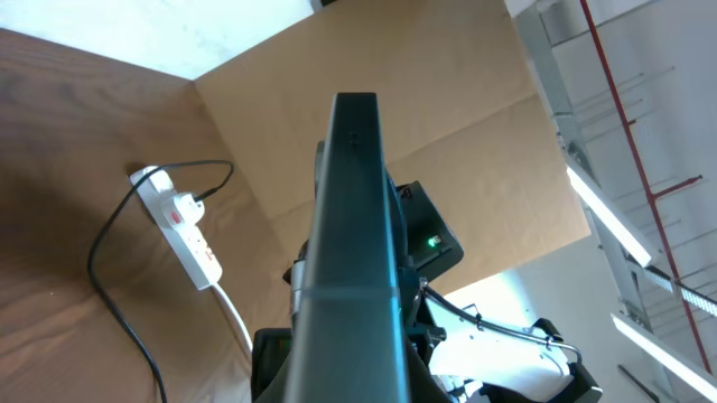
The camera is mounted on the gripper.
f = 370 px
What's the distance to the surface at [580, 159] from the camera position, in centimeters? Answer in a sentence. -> From where the picture was taken, the surface at [580, 159] is about 296.1 cm away.
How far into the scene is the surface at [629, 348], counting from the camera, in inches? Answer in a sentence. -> The estimated depth of the surface at [629, 348] from the camera is 143.0 in.
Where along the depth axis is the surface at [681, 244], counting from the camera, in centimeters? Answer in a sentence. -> From the viewpoint of this photo, the surface at [681, 244] is 292.0 cm away.
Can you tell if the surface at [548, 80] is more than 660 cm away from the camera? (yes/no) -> No
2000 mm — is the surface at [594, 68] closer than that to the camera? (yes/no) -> No
